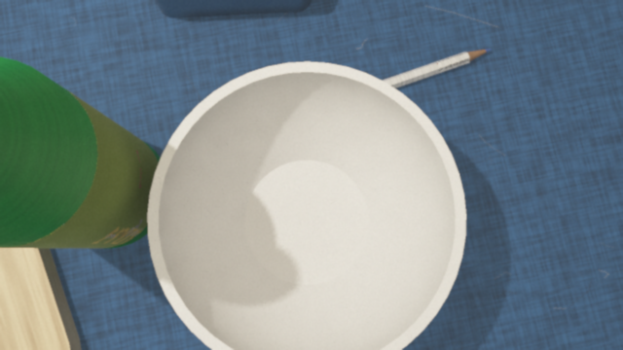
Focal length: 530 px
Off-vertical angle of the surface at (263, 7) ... 0 degrees
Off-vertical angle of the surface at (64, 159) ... 30 degrees
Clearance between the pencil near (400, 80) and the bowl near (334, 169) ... 2.8 cm
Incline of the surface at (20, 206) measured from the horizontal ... 60 degrees
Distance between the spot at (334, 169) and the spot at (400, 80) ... 6.6 cm
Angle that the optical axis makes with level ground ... 82 degrees
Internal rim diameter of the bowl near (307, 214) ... 13.6 cm
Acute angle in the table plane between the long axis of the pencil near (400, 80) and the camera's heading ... 66 degrees
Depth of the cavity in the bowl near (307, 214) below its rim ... 5.9 cm
